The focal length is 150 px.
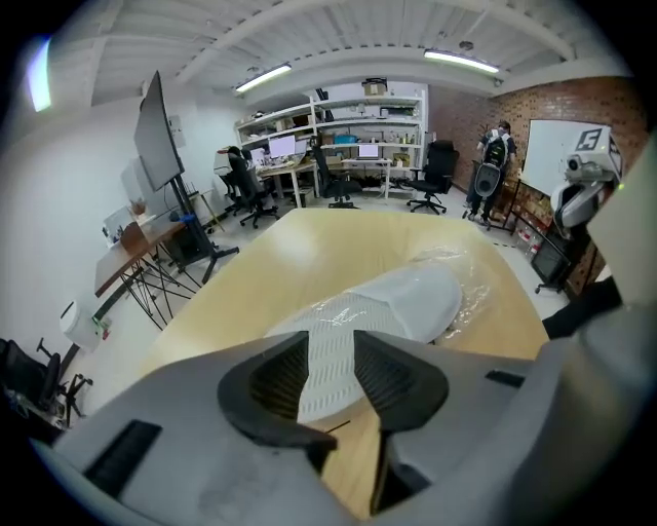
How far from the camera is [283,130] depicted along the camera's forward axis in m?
2.60

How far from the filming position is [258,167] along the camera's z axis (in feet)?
7.28

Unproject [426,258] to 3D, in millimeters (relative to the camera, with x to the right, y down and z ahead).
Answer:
(181, 3, 266)

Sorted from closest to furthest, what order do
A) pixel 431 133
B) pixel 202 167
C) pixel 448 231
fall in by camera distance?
pixel 448 231, pixel 202 167, pixel 431 133

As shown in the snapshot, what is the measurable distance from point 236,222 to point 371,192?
2795 mm

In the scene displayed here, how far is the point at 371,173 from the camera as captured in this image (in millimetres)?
3055

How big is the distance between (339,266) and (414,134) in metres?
3.52

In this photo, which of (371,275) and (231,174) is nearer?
(371,275)

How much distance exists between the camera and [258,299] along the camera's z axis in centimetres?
23.2

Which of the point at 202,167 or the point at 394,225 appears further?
the point at 202,167

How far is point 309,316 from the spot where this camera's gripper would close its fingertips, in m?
0.10

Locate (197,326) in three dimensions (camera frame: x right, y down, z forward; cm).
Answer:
(-20.9, 11.0, 18.9)

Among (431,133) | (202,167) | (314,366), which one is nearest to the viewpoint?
(314,366)

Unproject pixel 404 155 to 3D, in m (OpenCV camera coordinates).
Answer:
(1.451, -1.971, 2.542)

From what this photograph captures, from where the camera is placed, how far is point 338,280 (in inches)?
10.00

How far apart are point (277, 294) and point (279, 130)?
13.440ft

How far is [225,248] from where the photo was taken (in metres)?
1.89

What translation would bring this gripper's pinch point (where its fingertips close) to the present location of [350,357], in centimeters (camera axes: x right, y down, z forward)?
(1.3, 5.2, 3.7)

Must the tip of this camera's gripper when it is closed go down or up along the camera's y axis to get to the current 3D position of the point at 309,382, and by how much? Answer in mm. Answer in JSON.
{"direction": "down", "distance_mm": 75}

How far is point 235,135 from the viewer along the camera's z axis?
8.805 feet

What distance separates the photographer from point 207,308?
0.22m

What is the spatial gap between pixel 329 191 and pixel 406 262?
199.0 cm

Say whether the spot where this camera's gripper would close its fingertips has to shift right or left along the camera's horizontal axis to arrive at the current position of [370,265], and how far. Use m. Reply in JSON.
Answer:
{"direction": "right", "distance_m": 0.064}

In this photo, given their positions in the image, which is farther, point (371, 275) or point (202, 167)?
point (202, 167)

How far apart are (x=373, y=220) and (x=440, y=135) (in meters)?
7.28

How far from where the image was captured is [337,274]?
0.873ft

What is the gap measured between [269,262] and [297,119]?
4.26 metres
